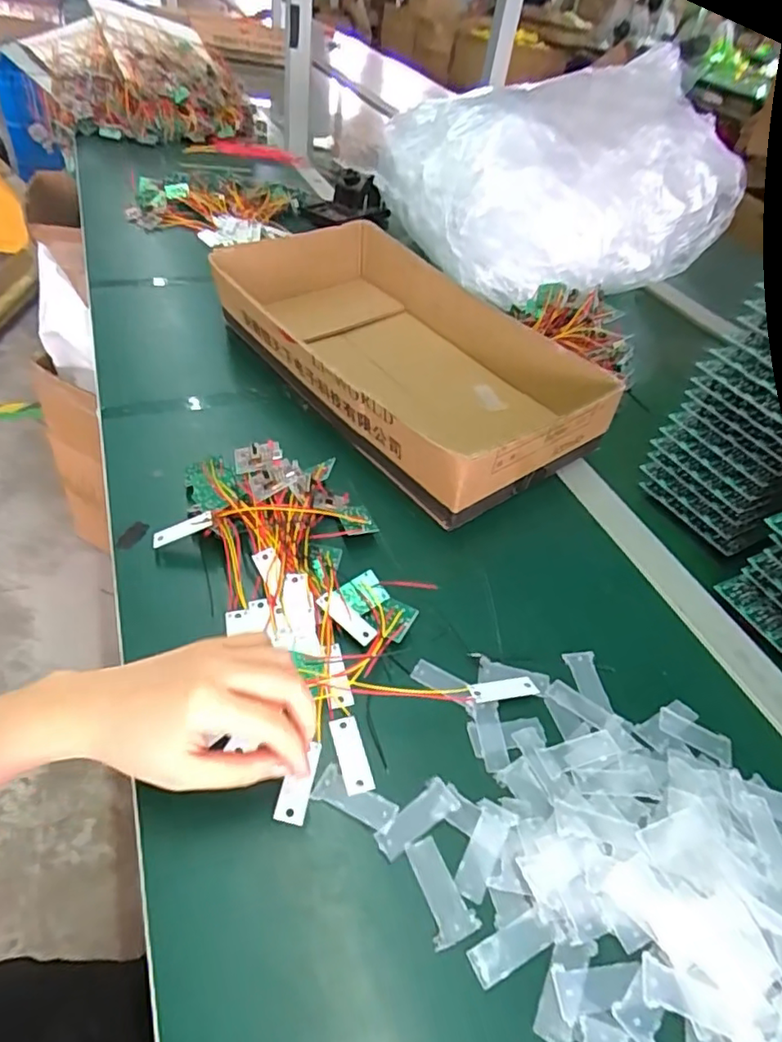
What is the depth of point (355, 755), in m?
0.353
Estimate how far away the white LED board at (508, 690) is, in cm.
39.2
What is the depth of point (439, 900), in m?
0.305
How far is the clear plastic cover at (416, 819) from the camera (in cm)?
32.9
